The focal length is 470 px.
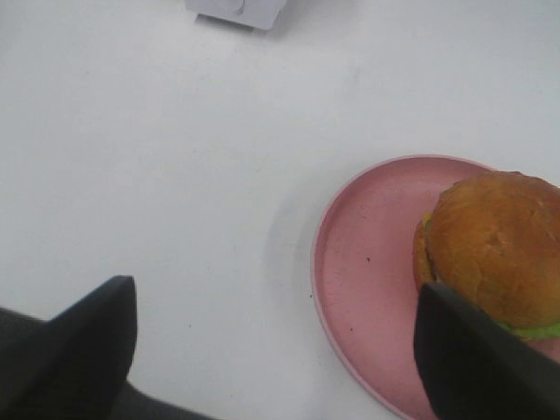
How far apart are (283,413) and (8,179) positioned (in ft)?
0.95

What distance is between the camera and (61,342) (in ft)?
0.27

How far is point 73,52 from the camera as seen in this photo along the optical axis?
460 mm

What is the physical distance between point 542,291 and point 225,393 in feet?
0.67

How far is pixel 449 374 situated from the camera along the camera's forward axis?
0.10m

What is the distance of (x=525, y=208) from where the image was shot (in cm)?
26.9

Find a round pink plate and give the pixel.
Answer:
[362, 273]

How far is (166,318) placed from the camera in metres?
0.34

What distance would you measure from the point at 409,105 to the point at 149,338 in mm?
305

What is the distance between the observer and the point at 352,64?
0.46 metres

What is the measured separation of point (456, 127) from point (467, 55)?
9.8 centimetres

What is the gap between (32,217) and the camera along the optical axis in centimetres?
37.8

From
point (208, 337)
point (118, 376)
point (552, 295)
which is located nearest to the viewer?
point (118, 376)

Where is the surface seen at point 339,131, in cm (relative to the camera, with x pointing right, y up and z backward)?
(5.4, 7.2, -42.4)

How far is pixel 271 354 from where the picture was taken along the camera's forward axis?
1.086ft

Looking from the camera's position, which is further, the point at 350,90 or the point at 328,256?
the point at 350,90

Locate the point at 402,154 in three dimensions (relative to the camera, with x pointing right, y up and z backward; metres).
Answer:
(0.108, 0.049, -0.414)

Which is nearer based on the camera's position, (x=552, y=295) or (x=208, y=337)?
(x=552, y=295)

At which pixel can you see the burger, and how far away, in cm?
(504, 250), 26.4 cm
